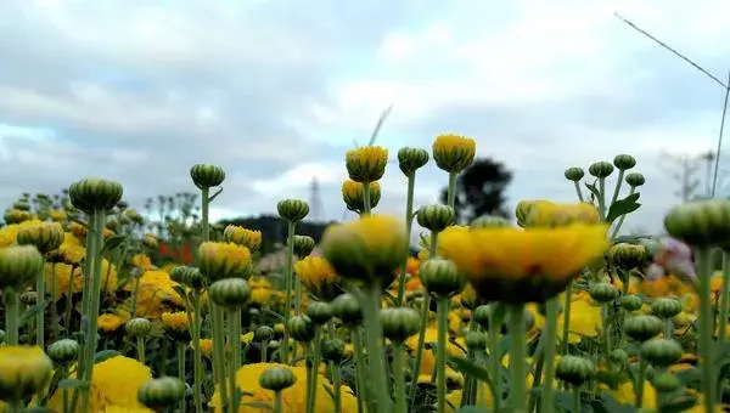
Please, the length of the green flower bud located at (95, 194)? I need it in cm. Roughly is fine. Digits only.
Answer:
3
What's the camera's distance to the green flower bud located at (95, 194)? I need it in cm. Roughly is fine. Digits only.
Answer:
60
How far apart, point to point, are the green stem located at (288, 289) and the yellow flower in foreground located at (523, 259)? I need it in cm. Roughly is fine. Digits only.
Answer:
35
